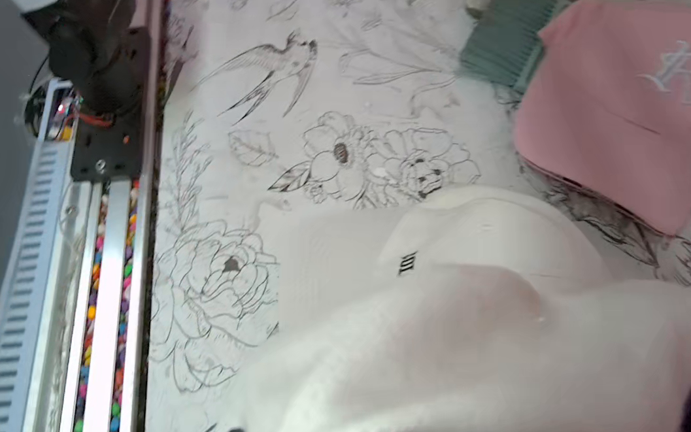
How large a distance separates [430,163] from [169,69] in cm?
30.7

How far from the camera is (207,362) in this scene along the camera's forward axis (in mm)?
353

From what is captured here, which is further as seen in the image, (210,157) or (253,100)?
(253,100)

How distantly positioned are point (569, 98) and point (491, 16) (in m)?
0.13

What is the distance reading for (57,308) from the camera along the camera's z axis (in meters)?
0.35

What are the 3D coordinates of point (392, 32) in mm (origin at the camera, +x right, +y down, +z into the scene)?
(49, -201, 532)

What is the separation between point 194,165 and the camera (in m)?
0.43

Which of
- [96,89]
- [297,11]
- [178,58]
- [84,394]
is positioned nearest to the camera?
[84,394]

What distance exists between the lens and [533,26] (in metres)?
0.52

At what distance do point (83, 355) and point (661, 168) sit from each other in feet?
1.66

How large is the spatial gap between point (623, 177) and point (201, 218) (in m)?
0.36

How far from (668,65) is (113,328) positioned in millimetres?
510

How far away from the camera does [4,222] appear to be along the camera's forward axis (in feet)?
1.24

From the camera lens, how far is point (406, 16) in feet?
1.79

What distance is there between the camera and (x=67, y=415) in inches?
12.64

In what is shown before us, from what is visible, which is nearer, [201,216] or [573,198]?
[201,216]

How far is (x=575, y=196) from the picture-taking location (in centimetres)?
45.6

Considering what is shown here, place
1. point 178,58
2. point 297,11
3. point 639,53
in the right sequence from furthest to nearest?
point 297,11 > point 178,58 > point 639,53

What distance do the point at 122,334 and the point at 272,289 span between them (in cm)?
13.7

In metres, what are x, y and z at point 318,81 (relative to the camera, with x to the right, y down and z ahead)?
(-0.035, -0.140, 0.491)

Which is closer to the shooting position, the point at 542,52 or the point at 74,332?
the point at 74,332

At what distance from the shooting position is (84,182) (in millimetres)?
405

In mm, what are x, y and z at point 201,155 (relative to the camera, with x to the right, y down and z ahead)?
(-151, -59, 436)
